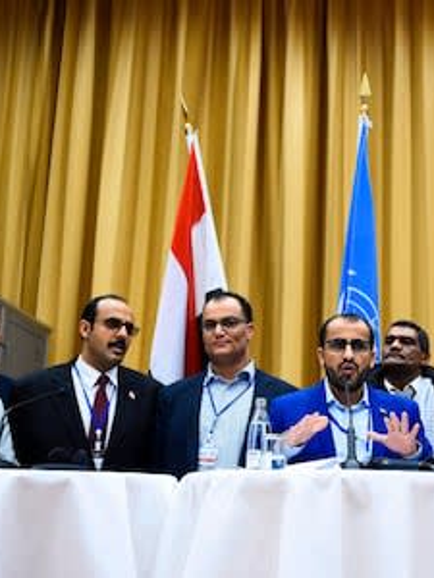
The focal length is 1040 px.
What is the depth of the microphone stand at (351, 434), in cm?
290.4
